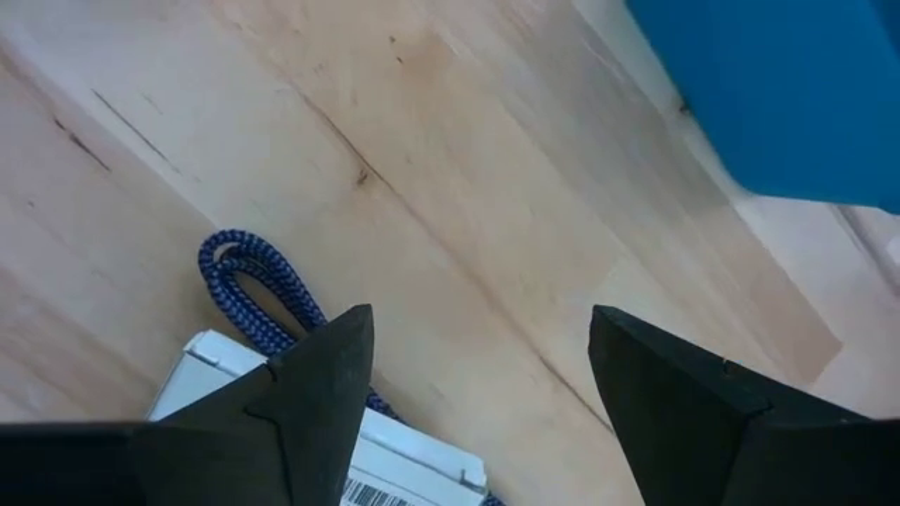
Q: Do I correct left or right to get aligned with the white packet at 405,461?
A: Should be left.
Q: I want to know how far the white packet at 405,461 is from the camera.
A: Somewhere near 117 mm.
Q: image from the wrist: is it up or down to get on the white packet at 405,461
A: The gripper should go down.
